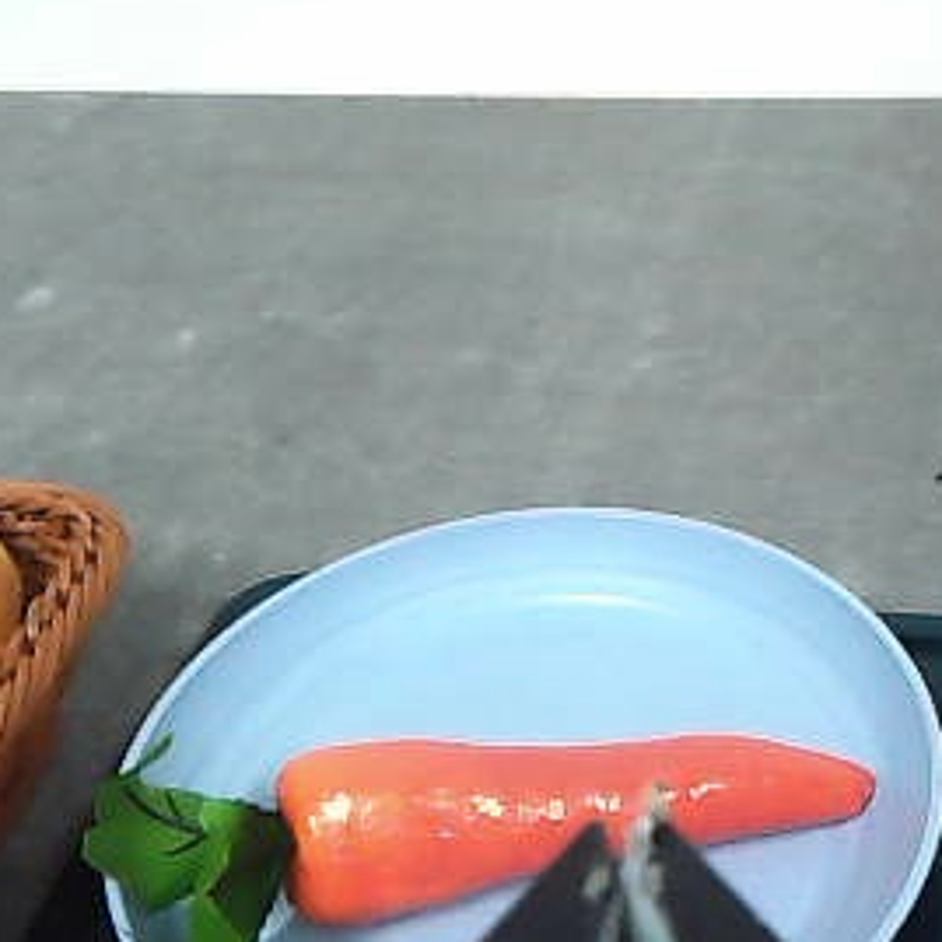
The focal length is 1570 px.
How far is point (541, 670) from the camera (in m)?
0.43
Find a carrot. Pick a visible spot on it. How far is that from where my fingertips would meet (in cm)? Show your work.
Where the fingertips would meet: at (635, 938), depth: about 12.3 cm
Carrot: at (404, 824), depth: about 35.0 cm
Forward = object depth - fingertip depth = 35.0 - 12.3 = 22.7 cm
Right of the fingertips: about -5.0 cm
Down from the fingertips: about 2.9 cm
Straight-line distance = sqrt(forward^2 + right^2 + down^2) = sqrt(22.7^2 + (-5.0)^2 + 2.9^2) = 23.4 cm
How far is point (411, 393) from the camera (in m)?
0.56
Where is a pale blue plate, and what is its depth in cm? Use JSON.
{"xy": [513, 625], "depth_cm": 44.2}
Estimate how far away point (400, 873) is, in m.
0.35
